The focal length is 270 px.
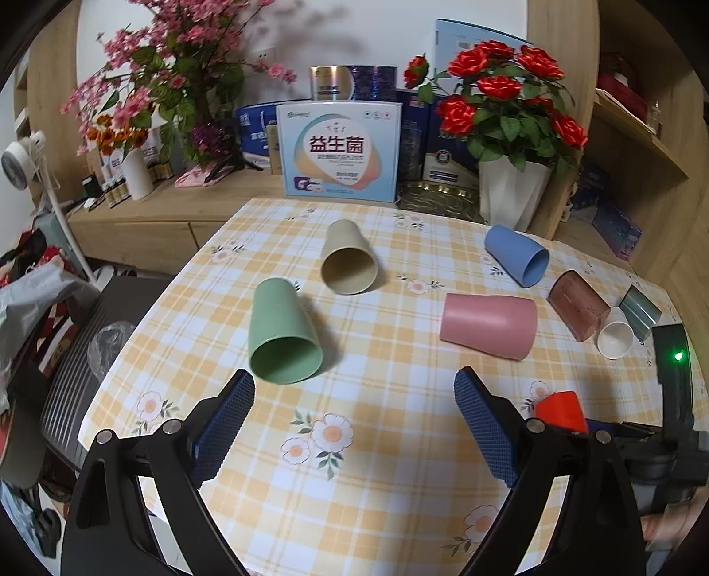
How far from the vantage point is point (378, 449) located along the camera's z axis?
218 millimetres

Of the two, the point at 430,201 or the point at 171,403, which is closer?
the point at 171,403

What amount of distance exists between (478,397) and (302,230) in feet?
1.411

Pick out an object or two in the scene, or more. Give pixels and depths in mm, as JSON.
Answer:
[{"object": "green cup", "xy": [283, 332], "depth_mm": 225}, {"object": "beige cup", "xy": [348, 259], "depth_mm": 381}]

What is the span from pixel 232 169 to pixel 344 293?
73.2 centimetres

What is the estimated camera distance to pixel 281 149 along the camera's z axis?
0.557 m

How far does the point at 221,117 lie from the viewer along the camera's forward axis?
656 mm

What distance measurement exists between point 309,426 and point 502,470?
20.3cm

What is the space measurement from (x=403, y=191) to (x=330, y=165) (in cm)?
20.0

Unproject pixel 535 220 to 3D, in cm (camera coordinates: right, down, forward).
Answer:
(41.6, -16.8, 50.1)

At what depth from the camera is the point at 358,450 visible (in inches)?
8.54

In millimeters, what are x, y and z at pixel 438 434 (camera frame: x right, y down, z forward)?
(82, 133, 225)

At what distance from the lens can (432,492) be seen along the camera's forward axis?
0.185 meters

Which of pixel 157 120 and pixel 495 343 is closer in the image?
pixel 495 343

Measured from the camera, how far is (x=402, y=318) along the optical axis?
32.8cm

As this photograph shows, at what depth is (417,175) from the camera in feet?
2.246

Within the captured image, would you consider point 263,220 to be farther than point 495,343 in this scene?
Yes

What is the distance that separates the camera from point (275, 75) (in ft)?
1.793
